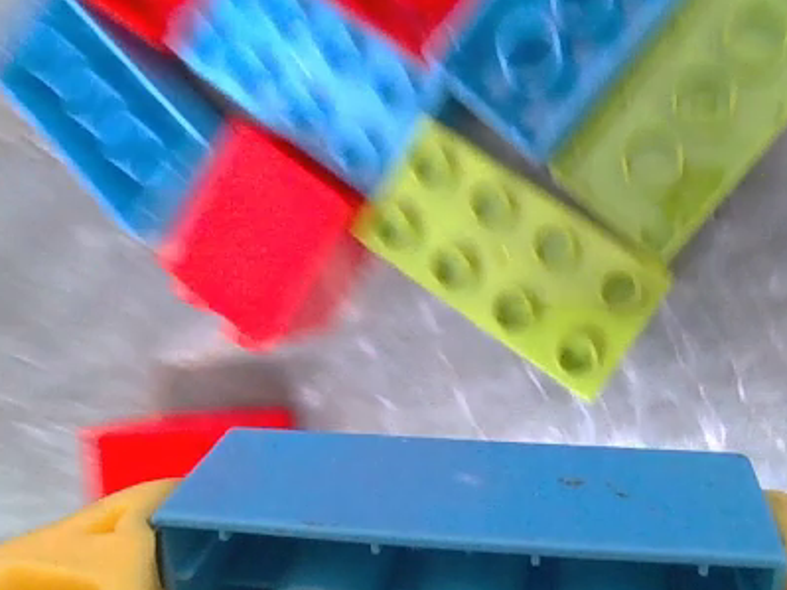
Operator: If this photo were turned upside down, which would then appear lower in it: the light blue studded brick located at (468, 512) or the loose lime green bricks?
Robot: the loose lime green bricks
Operator: Which of the light blue studded brick located at (468, 512) or the loose lime green bricks could a straight wire from the camera reach only using the longer length?
Robot: the loose lime green bricks
Operator: Which of the loose lime green bricks or the light blue studded brick located at (468, 512) could the wrist camera touch with a shorter straight move?
Robot: the light blue studded brick
